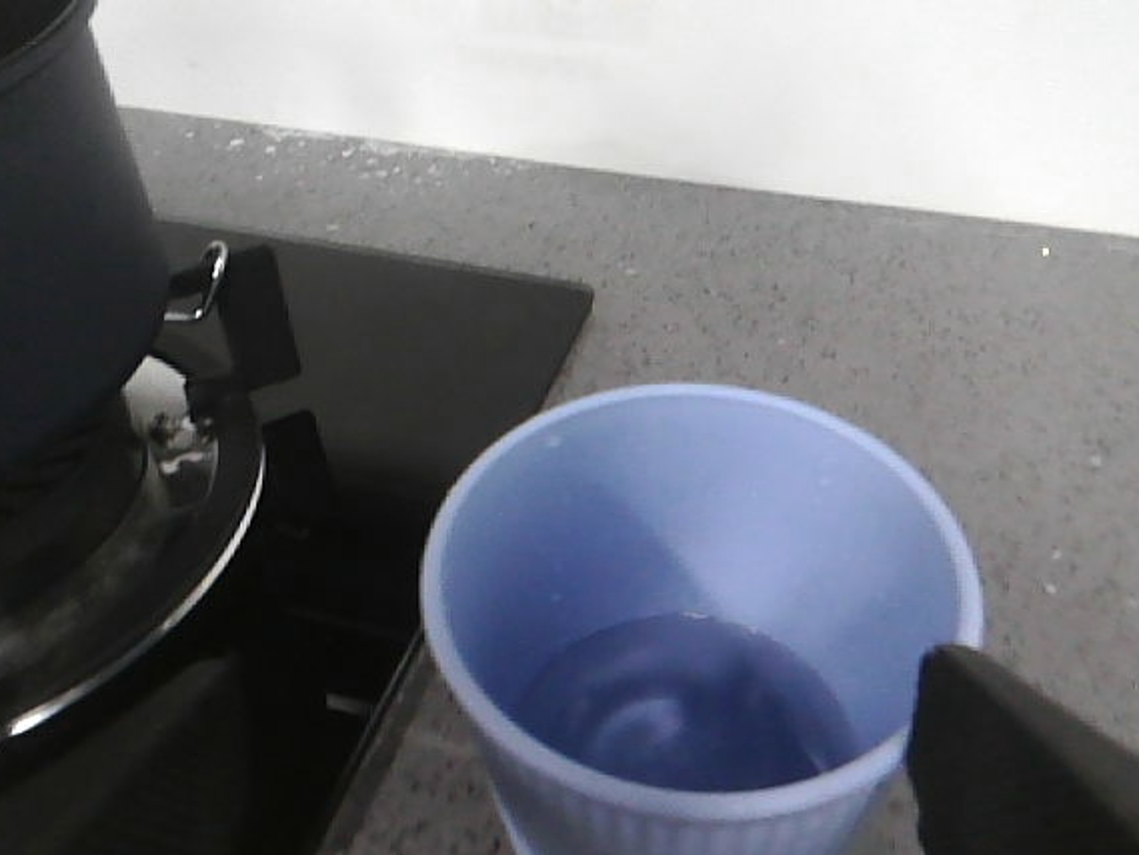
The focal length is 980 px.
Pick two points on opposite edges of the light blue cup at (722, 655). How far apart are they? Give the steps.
Physical span ≈ 7.9 cm
Edge pixels: (484, 756), (970, 552)
Span in pixels = √((970 - 484)² + (756 - 552)²) = 527 px
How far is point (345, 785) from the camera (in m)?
0.232
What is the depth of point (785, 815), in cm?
12.8
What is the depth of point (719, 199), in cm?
43.4
